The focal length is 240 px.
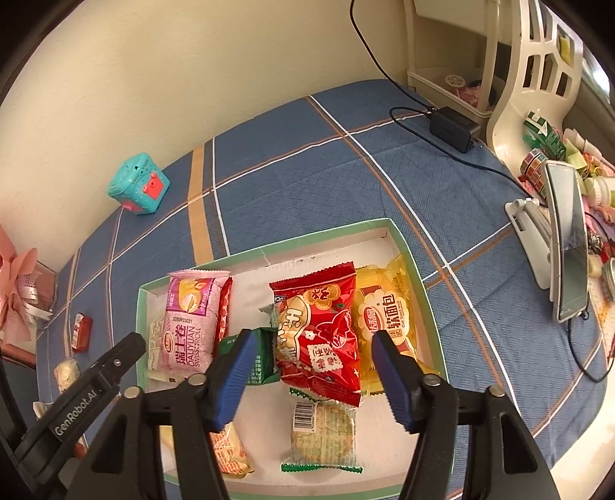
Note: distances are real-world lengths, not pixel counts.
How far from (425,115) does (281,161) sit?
238mm

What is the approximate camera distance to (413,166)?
25.1cm

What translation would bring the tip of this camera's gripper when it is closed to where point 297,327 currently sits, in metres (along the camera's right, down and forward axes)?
(-0.009, -0.005, 0.004)

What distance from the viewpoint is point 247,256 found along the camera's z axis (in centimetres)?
22.2

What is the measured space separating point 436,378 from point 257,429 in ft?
0.577

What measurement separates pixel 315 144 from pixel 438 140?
17.8 cm

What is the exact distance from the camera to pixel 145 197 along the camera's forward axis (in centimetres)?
29.6

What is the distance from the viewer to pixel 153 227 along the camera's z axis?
305 mm

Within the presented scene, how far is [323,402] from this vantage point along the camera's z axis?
16.3 centimetres

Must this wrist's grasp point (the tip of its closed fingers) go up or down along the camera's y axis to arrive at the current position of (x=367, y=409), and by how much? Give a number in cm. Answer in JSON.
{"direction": "down", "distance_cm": 7.8}

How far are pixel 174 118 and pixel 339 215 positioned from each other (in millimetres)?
377

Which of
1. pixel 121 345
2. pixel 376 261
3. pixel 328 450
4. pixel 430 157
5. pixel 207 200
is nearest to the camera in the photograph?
pixel 121 345

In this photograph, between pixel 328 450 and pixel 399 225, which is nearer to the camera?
pixel 328 450

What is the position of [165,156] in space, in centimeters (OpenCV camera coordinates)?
(-29.9, -23.4, 37.4)

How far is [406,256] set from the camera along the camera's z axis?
184 mm

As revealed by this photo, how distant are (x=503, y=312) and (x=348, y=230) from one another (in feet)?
0.571

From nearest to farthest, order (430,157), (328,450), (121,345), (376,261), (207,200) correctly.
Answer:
(121,345)
(328,450)
(376,261)
(430,157)
(207,200)

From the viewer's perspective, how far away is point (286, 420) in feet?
0.578

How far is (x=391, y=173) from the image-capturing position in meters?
0.253

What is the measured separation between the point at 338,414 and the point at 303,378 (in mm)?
43

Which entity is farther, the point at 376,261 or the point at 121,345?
the point at 376,261

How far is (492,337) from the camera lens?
0.165m

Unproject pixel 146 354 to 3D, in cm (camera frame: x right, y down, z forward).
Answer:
(-18.8, 9.4, 20.9)

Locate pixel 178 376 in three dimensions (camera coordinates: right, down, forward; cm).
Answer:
(-13.0, 10.3, 18.9)

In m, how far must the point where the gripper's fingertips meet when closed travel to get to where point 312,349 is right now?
0.008

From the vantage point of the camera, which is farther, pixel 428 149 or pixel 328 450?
pixel 428 149

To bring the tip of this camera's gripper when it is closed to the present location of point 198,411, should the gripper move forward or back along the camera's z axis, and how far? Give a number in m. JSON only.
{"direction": "back", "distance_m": 0.072}
